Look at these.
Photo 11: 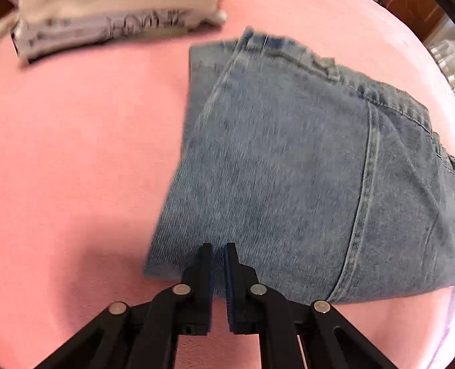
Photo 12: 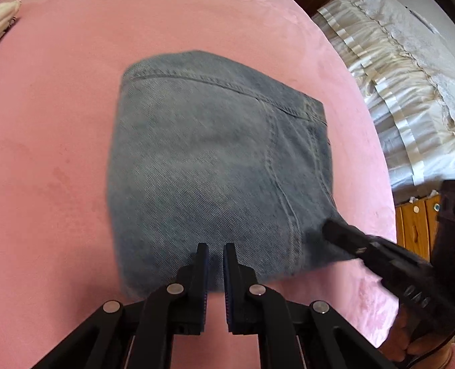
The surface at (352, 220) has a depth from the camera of 0.28 m.
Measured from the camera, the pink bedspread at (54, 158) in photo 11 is 0.14 m away.
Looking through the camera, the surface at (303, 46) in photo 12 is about 0.42 m away.
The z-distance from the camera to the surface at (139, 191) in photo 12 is 0.13 m.
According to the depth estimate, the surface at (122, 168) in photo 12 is 0.14 m from the camera.
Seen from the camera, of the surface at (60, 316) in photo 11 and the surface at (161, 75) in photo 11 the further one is the surface at (161, 75) in photo 11.
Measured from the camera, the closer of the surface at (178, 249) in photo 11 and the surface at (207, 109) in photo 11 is the surface at (178, 249) in photo 11.
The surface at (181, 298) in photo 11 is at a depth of 0.07 m.
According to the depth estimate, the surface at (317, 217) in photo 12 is 0.20 m from the camera.
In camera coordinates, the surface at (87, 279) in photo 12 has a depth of 0.12 m.
